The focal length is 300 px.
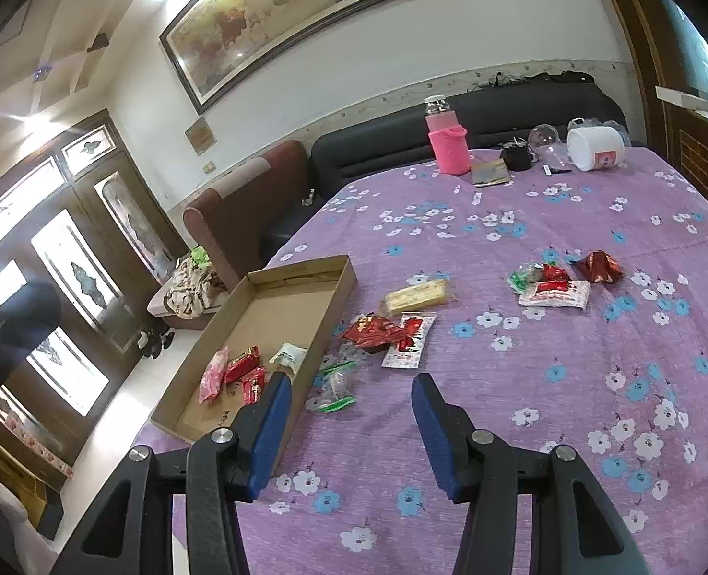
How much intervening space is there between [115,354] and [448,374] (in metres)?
3.28

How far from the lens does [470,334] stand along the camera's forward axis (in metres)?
0.27

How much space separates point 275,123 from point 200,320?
1606 millimetres

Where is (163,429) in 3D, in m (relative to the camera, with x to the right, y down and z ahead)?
(-0.238, 0.175, 0.279)

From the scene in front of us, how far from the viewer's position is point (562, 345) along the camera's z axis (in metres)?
0.21

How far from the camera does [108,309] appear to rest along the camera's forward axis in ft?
7.34

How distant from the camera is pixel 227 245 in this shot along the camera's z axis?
1405 mm

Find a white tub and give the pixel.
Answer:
(595, 149)

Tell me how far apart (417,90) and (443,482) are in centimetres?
187.0

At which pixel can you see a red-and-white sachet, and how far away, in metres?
[410, 341], 0.286 metres

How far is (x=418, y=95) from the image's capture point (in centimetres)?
145.5

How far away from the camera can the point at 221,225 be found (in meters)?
1.36

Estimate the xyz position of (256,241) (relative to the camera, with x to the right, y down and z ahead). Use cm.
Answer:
(-53.7, -25.9, 155.9)

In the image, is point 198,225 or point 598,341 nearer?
point 598,341

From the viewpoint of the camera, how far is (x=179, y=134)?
215.7 cm

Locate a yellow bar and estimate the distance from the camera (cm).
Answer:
(417, 298), 33.5 cm

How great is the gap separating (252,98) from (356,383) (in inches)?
88.57

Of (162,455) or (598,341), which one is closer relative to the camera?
(162,455)

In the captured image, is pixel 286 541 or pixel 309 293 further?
pixel 309 293

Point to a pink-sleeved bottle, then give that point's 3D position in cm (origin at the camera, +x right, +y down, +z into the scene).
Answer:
[446, 139], at (19.8, -31.9, 55.5)

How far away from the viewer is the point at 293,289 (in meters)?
0.47
